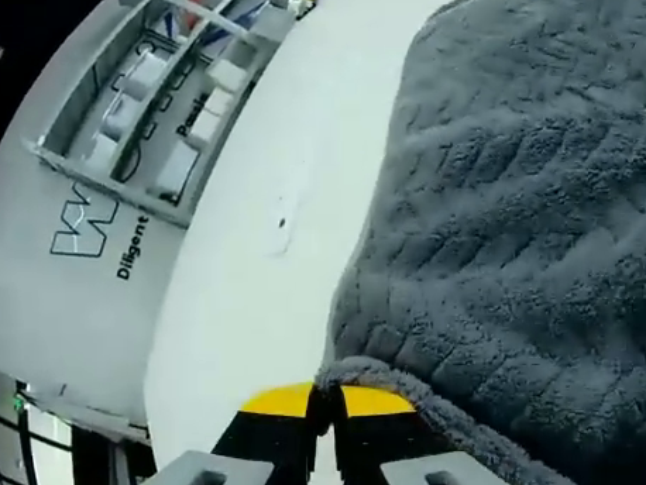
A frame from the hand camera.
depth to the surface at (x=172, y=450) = 13.6 in
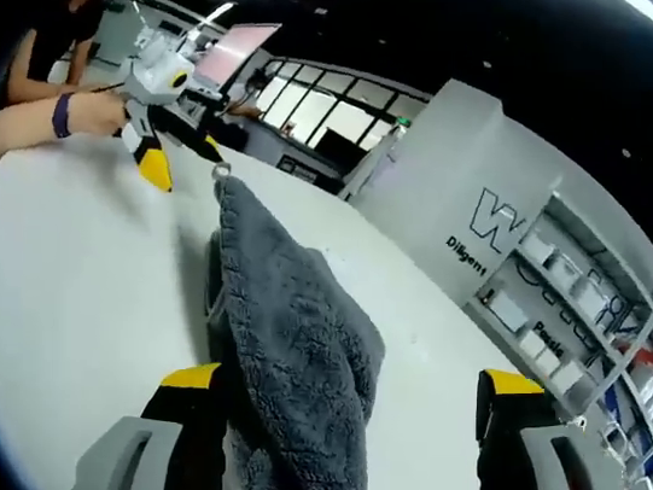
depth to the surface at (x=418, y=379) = 11.3 in
